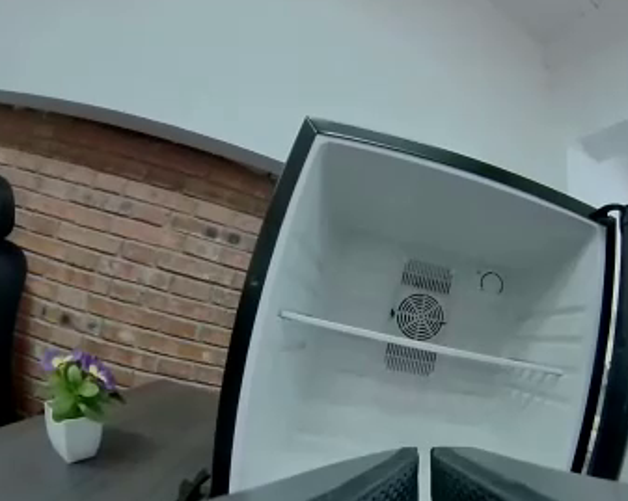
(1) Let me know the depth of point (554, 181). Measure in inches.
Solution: Looks like 34.7 in.
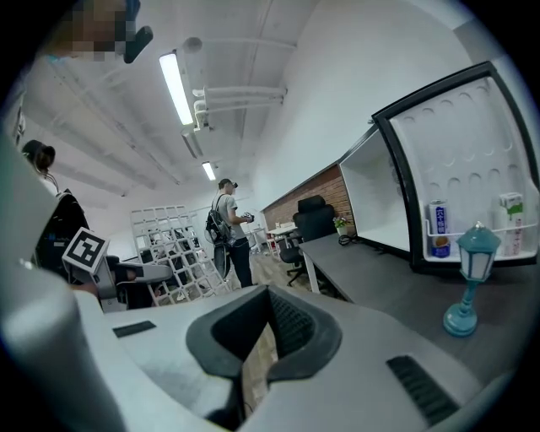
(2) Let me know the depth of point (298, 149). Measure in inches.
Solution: Looks like 68.1 in.
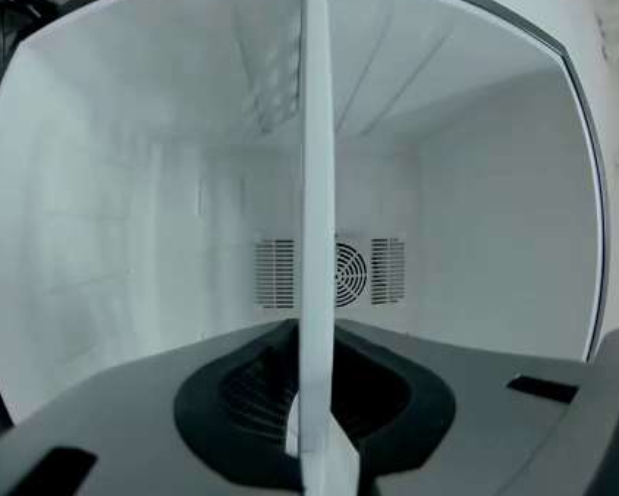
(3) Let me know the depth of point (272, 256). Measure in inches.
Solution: Looks like 10.7 in.
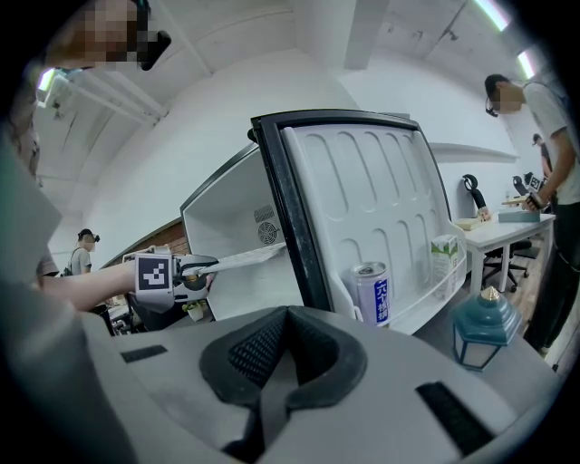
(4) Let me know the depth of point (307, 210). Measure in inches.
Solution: Looks like 7.2 in.
